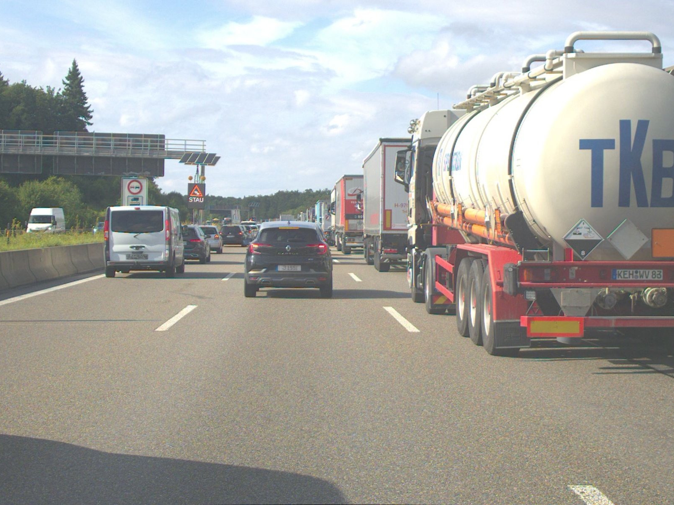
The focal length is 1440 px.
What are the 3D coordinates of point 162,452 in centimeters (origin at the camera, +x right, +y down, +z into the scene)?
(-116, 132, 959)

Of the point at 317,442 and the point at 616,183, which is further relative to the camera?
the point at 616,183

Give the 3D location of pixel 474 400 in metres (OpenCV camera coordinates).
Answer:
(1.19, 1.27, 12.49)

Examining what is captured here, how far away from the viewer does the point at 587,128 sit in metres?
14.6

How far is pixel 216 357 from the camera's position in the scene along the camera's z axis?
16.1 metres

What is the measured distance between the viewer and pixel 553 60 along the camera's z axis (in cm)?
1837

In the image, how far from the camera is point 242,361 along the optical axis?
51.6 ft

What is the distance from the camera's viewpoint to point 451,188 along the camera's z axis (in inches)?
966

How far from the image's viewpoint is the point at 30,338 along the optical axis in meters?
18.6

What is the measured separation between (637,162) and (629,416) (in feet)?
12.0

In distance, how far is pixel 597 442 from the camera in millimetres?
10116

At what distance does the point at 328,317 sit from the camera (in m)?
23.0

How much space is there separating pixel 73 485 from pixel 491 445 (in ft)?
9.97

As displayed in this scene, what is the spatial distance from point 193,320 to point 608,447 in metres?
12.9

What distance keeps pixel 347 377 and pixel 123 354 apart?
3.46 meters

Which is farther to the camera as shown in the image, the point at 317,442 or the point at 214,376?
the point at 214,376

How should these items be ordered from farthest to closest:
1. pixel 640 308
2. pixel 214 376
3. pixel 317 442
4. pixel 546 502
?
pixel 640 308, pixel 214 376, pixel 317 442, pixel 546 502

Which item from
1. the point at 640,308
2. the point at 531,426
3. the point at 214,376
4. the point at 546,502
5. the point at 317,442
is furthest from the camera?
the point at 640,308

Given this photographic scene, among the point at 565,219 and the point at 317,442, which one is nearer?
the point at 317,442

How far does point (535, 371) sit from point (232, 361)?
3.28m

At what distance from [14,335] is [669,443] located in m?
11.0

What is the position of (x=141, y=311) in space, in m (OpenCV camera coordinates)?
(-3.28, 0.99, 24.26)

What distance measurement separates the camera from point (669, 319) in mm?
16483
